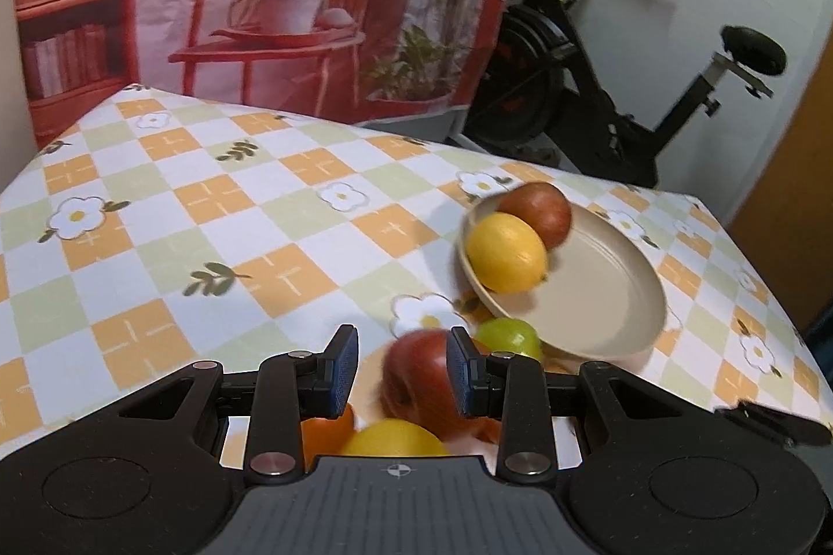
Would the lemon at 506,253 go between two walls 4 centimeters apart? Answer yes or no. No.
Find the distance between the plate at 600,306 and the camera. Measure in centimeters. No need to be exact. 34 centimeters.
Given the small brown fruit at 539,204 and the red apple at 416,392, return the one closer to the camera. The red apple.
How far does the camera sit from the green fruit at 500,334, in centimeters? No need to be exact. 25 centimeters.
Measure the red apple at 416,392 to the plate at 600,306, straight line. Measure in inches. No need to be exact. 8 inches.
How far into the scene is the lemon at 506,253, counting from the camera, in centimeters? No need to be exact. 30 centimeters.
